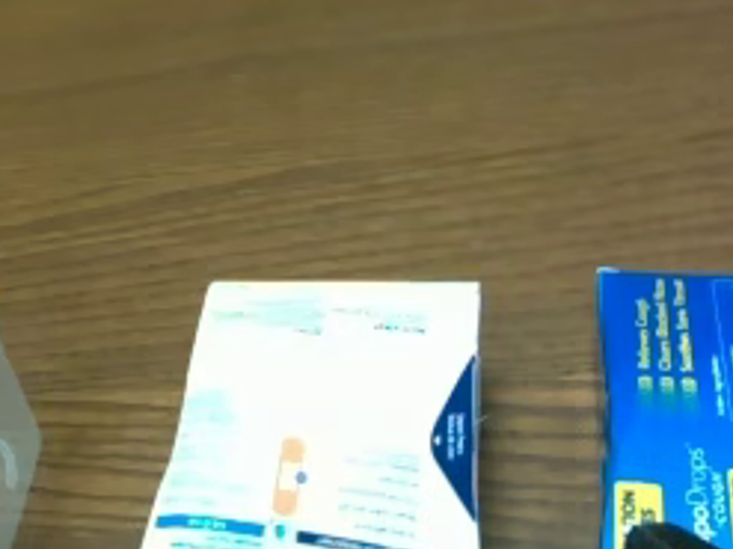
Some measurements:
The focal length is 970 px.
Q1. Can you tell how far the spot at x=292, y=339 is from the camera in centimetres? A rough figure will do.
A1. 28 cm

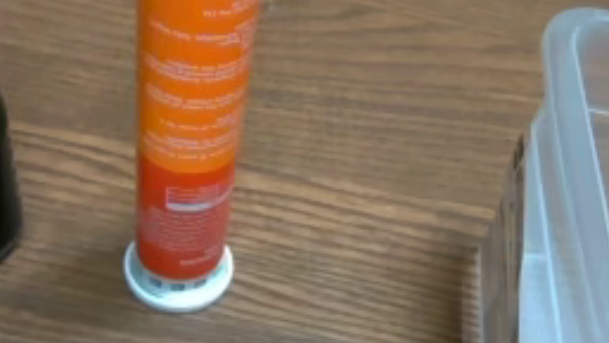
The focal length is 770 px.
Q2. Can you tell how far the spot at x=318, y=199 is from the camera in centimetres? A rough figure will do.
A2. 29 cm

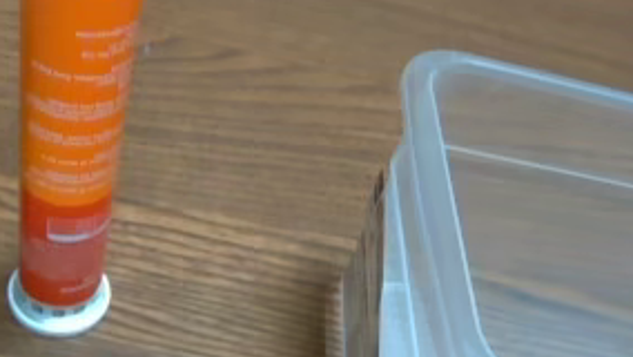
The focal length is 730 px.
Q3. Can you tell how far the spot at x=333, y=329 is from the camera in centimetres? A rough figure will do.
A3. 27 cm

